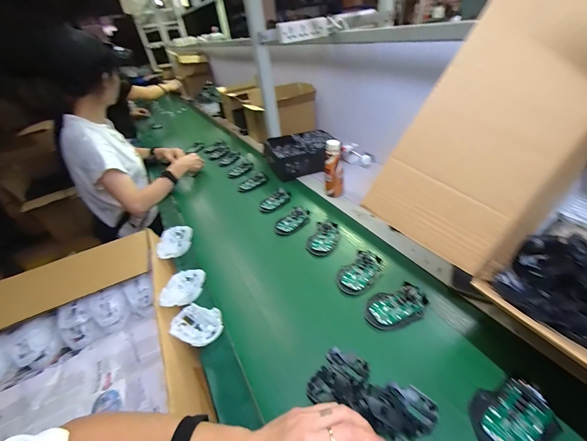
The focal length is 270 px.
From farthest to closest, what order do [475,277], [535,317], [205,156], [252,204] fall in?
[205,156] → [252,204] → [475,277] → [535,317]

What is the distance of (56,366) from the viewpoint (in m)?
0.51

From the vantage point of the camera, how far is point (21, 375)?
0.51m

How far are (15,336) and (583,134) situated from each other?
959 millimetres

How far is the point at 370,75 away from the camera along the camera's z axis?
1.01m

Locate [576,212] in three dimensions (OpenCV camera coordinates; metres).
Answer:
(0.420, -0.012, 0.395)

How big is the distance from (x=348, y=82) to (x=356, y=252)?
0.77 meters

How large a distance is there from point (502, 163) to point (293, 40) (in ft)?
2.47

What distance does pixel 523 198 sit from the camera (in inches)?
13.26

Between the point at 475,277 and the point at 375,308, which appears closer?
the point at 475,277

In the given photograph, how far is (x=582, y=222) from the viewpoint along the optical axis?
39.0 cm

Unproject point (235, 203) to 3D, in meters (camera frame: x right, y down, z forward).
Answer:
(-0.187, -0.054, 0.861)

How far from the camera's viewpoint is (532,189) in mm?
333

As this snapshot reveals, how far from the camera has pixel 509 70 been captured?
34.4cm

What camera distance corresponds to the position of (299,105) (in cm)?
104.7

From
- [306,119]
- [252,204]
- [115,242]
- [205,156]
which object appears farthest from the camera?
[205,156]

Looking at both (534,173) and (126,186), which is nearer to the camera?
(534,173)

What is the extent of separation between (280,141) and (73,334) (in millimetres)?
805

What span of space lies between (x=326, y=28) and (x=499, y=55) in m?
0.68

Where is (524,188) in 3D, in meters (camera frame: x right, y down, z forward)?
(0.292, -0.040, 0.337)

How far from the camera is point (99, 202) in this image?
966mm

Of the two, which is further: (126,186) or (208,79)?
(208,79)

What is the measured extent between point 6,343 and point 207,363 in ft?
1.32
